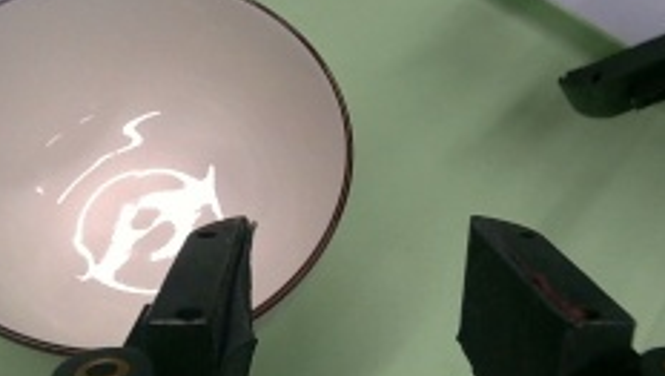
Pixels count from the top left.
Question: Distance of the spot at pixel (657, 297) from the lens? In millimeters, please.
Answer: The depth is 286 mm.

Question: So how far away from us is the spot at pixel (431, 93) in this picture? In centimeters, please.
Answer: 32.4 cm from the camera.

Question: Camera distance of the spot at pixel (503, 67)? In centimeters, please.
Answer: Looks like 34.0 cm.

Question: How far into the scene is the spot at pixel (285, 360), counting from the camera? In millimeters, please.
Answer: Roughly 246 mm from the viewpoint.

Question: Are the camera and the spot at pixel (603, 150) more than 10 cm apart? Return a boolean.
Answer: True

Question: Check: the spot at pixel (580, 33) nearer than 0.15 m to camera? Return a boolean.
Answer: False

